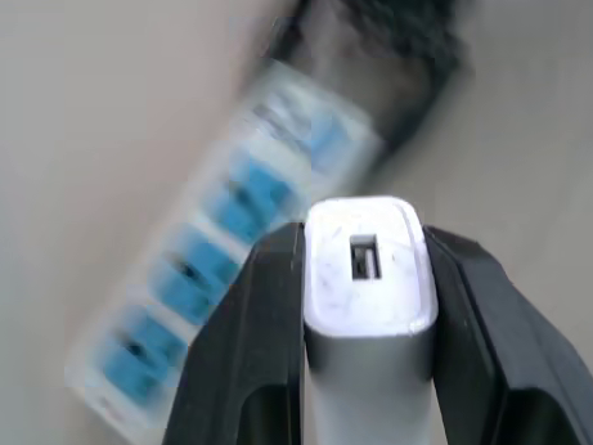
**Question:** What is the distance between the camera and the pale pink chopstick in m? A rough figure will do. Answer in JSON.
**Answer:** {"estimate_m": null}

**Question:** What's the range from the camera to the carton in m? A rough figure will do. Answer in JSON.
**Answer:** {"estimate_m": null}

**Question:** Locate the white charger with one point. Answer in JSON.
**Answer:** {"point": [369, 319]}

